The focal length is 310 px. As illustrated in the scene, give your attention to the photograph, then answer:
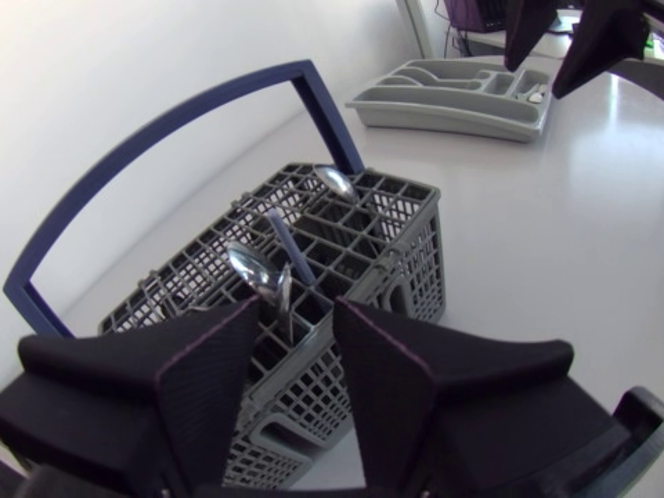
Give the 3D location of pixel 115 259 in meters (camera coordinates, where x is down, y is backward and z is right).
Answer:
(0.029, -0.532, -0.439)

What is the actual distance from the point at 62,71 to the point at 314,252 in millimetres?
603

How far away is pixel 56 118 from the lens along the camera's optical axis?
0.368 metres

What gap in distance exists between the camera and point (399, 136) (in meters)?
0.496

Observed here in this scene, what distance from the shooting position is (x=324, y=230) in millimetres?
188

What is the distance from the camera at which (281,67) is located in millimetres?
152

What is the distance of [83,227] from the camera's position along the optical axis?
466 mm

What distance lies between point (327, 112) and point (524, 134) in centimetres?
33.1

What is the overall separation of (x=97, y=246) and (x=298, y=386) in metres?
0.577

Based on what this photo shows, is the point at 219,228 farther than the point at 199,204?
No

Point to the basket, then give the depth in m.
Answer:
(404,263), 0.170 m

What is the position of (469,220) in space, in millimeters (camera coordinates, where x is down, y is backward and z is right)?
(-28, -312, 148)

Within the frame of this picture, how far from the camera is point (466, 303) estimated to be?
0.810ft

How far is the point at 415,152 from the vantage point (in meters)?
0.443

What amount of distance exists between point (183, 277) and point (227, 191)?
0.394 metres

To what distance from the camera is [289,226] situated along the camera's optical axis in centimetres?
19.3

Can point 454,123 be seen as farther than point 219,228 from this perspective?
Yes

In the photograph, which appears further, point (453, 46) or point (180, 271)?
point (453, 46)
